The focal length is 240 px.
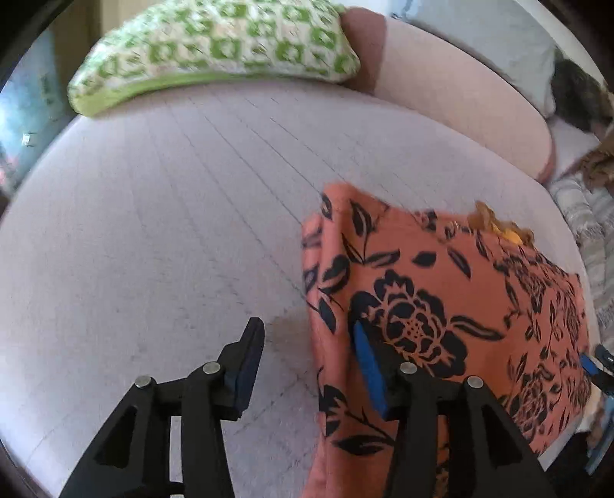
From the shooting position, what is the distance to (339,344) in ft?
0.375

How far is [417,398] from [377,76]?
0.546 metres

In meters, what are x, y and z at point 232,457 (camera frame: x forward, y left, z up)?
(0.094, 0.042, -0.110)

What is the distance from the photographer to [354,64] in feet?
0.969

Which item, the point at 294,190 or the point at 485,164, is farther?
the point at 485,164

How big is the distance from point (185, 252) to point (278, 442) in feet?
0.447

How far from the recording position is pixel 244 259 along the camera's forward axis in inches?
6.14

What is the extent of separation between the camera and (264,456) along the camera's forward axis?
0.098 meters

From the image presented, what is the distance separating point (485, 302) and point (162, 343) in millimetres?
224

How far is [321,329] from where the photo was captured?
0.123m

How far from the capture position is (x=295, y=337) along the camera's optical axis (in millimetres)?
136

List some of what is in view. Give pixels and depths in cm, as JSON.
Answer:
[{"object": "pale lilac quilted cushion", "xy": [173, 230], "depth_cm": 15.6}, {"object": "pink bolster", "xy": [461, 96], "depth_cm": 33.6}]

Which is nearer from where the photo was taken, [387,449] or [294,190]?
[387,449]

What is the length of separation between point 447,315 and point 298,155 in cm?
19.7

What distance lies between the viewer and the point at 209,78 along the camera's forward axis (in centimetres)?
26.2

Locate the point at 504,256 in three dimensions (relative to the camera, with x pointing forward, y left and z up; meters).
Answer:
(0.175, -0.198, 0.006)

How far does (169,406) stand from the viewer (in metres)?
0.063

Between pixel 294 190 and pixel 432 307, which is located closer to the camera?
pixel 432 307
